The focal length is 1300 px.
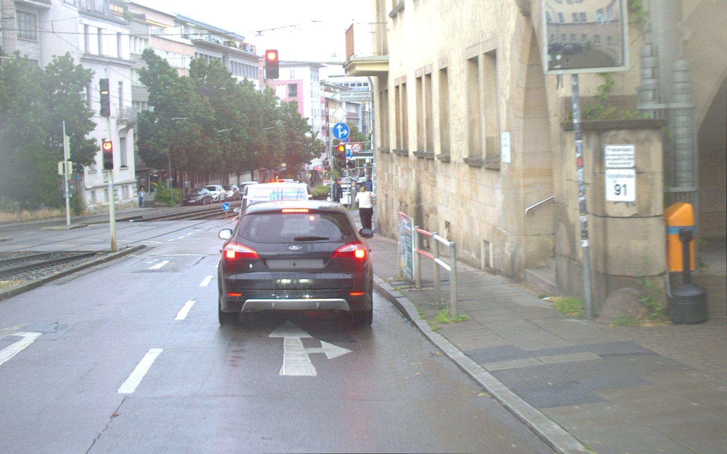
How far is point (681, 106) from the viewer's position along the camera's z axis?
48.1 feet

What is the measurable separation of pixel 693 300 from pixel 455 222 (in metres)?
13.7

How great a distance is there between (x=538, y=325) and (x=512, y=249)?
5.54 meters

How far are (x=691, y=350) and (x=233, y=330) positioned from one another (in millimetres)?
5212

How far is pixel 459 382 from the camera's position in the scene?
11369 millimetres

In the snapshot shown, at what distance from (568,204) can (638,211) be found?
7.89 ft

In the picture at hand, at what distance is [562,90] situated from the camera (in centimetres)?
1628

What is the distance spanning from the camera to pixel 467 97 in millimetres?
24443

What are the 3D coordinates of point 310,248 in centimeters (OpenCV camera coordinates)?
(-55, 28, 1425)

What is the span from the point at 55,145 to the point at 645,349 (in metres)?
69.1

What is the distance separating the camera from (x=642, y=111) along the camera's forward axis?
51.3 ft

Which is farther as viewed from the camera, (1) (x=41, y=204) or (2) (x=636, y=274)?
(1) (x=41, y=204)

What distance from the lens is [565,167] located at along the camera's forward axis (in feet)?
62.1

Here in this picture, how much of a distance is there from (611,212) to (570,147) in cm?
225

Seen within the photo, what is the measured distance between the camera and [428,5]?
30658 millimetres

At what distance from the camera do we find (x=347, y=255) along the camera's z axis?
46.6 feet

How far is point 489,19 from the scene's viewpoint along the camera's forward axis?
2170cm

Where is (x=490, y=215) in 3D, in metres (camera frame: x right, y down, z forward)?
(2.22, -0.12, 22.34)

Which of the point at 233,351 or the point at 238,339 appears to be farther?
the point at 238,339

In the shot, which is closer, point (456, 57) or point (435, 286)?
point (435, 286)

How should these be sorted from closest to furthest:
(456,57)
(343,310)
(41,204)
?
(343,310)
(456,57)
(41,204)

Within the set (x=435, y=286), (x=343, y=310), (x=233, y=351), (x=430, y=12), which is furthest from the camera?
(x=430, y=12)

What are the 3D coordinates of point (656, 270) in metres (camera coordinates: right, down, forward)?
(3.10, 0.50, 13.62)
